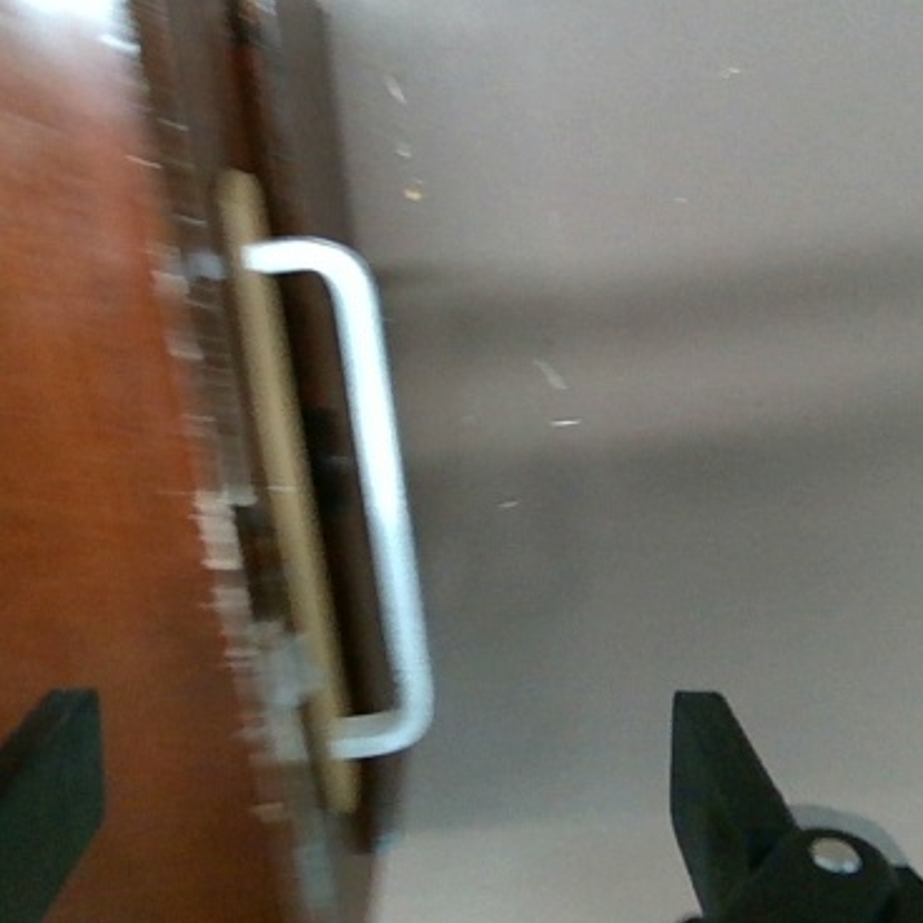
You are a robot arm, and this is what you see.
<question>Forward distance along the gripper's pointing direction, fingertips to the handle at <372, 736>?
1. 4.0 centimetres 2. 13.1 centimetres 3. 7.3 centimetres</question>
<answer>2</answer>
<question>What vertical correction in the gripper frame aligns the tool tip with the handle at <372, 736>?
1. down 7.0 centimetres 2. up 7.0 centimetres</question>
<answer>1</answer>
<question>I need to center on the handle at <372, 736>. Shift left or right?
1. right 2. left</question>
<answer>2</answer>
